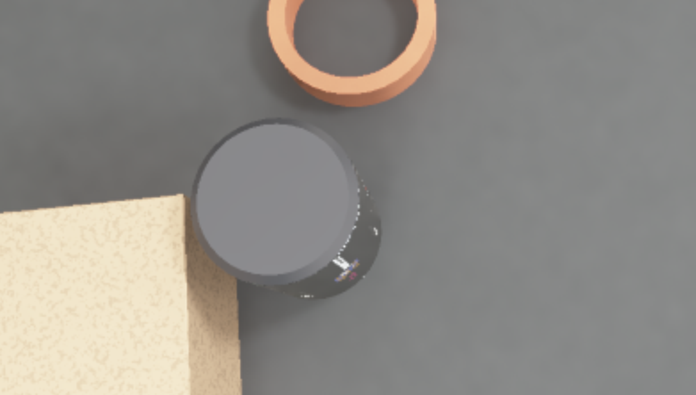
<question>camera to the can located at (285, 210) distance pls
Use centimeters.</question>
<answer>35.2 cm</answer>
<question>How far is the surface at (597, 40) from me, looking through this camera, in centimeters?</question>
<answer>45.9 cm</answer>
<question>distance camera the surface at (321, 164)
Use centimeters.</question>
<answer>35.3 cm</answer>
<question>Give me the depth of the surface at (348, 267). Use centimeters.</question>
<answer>39.1 cm</answer>
